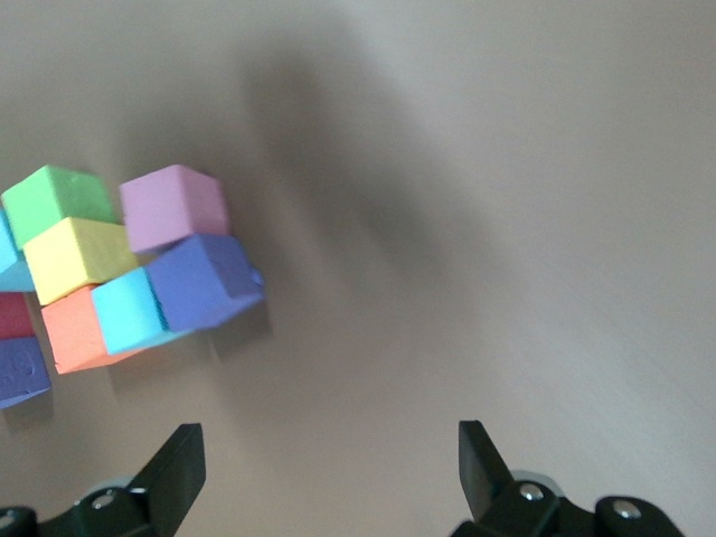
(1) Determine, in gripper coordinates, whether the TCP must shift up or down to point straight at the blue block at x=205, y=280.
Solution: Up
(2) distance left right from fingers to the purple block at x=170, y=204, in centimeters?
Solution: Left by 14.1cm
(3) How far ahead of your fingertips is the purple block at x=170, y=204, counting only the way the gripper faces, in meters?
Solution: Roughly 0.197m
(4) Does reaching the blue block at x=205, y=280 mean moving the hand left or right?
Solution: Left
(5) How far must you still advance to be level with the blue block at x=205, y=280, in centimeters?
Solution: Roughly 17.4cm
